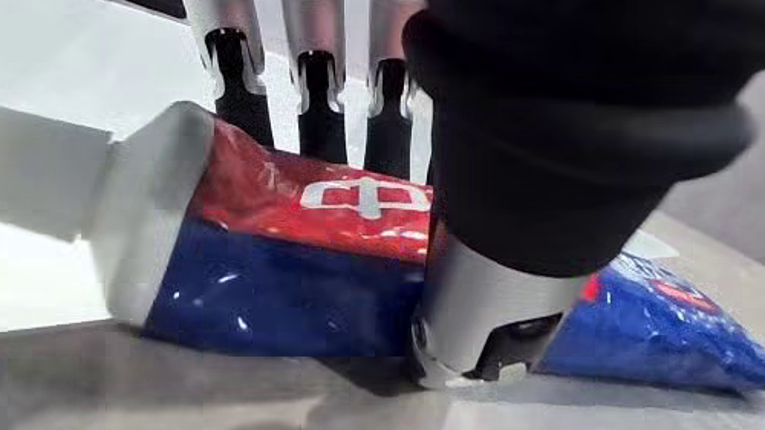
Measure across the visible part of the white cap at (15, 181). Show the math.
Physical size ≈ 2.3 cm
Edges: (6, 220), (32, 115)
Size in the image = √((32 − 6)² + (220 − 115)²) = 108 px
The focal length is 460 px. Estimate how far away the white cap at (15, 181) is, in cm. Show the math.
Depth = focal length × physical size / size in the image = 460 × 2.3 / 108 = 9.8 cm
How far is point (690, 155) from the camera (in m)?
0.062
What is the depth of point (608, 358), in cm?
14.7
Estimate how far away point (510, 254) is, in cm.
7.7
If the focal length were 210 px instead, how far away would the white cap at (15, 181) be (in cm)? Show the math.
Depth = focal length × physical size / size in the image = 210 × 2.3 / 108 = 4.5 cm
